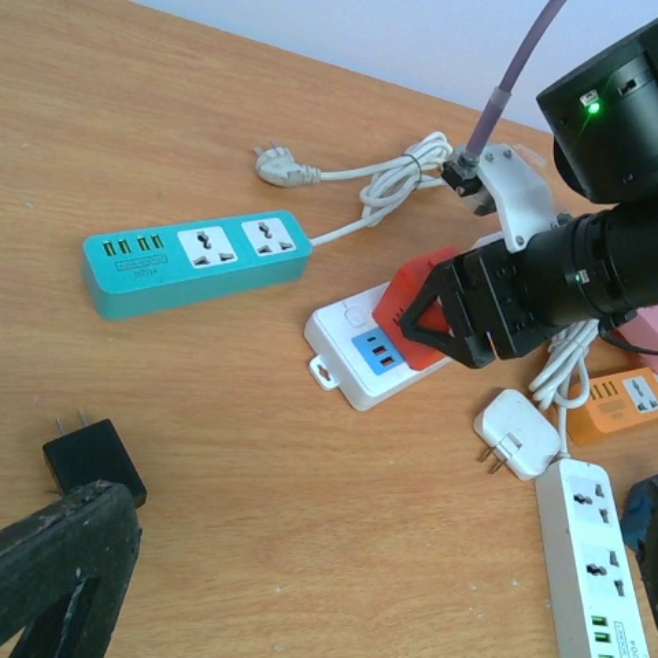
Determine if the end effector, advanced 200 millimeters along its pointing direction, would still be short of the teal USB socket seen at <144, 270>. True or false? true
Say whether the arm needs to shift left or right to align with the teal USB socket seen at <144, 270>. left
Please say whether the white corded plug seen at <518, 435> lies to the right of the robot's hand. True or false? true
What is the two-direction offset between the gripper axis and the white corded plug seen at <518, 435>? 103 millimeters right and 191 millimeters down
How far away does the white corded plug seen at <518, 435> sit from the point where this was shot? 423 millimeters
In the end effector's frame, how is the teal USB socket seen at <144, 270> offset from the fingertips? 161 millimeters left, 49 millimeters down and 259 millimeters forward
